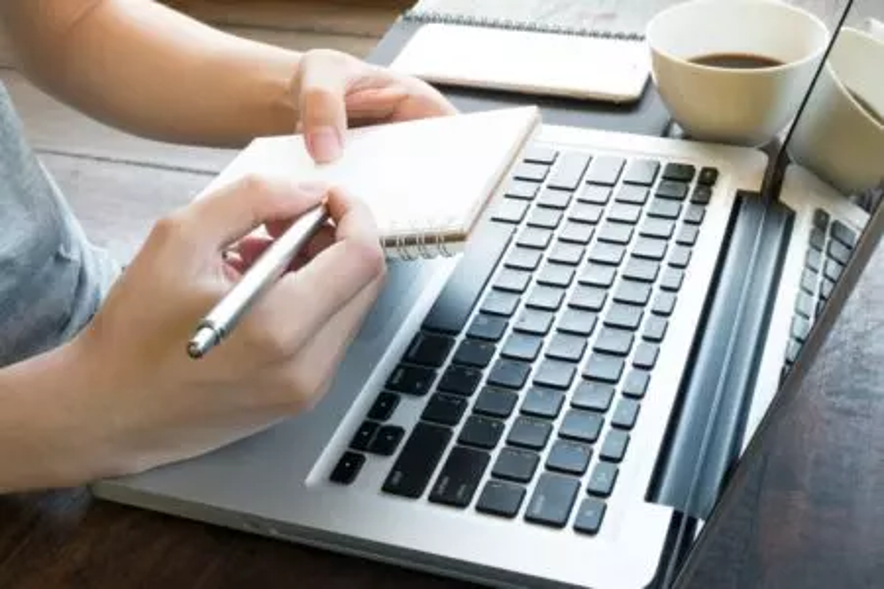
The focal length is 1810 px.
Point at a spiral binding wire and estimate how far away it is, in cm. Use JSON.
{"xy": [513, 24], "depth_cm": 119.3}
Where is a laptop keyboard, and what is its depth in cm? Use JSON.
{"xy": [543, 342], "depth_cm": 89.7}
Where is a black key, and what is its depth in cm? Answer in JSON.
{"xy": [468, 279], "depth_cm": 94.6}
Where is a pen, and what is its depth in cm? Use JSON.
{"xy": [254, 283], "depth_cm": 78.0}
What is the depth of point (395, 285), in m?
0.94
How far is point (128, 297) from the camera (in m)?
0.81
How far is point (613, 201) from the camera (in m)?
1.00
